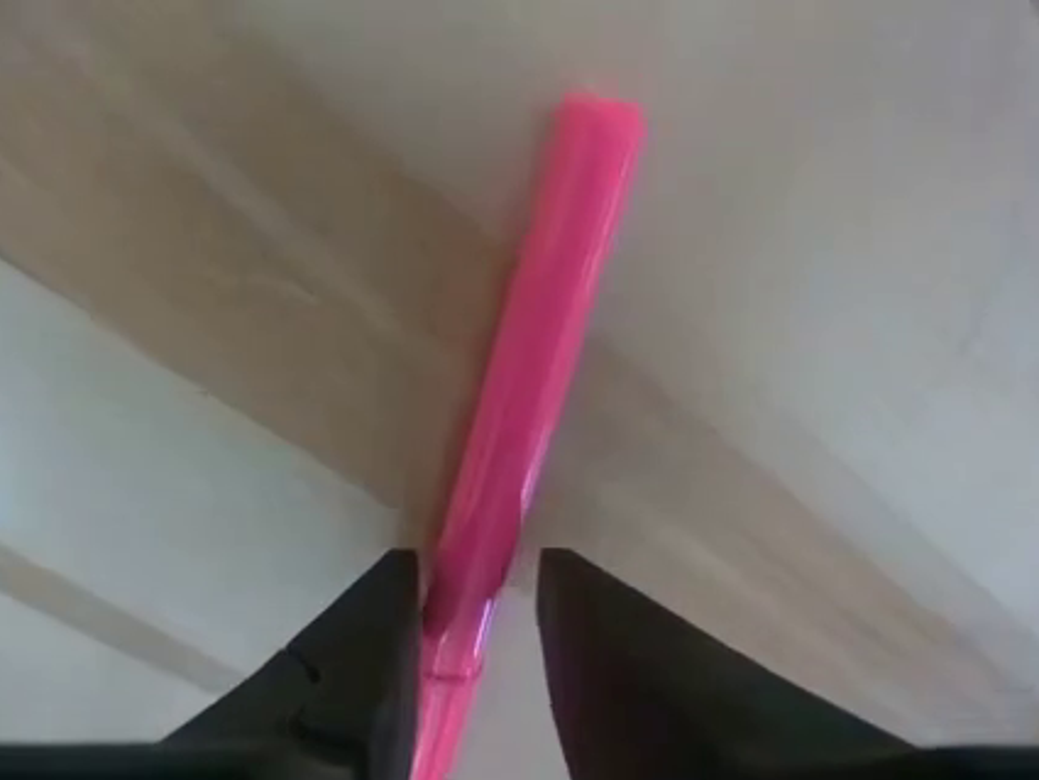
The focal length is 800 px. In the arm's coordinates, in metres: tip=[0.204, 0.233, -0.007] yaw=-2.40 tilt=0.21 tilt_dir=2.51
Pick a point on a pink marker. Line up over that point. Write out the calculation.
Pink marker: pixel (507, 402)
Spot straight below the gripper: (482, 576)
Gap right in the image ≈ 0.002 m
Gap up in the image ≈ 0.026 m
Image right, in the arm's axes = (cos(yaw), sin(yaw)) = (cos(-2.40), sin(-2.40)) = (-0.737, -0.675)
Image up, in the arm's axes = (-sin(yaw), cos(yaw)) = (0.675, -0.737)
Move = gap right × image right + gap up × image up = 0.002 × (-0.737, -0.675) + 0.026 × (0.675, -0.737) = (0.016, -0.021) m
New position = tip + move = (0.204, 0.233) + (0.016, -0.021) = (0.220, 0.212) m
Length of the move = √(0.016² + (-0.021)²) = 0.026 m
Already lined up (within 0.02 m)? 0.026 ≥ 0.02, so no
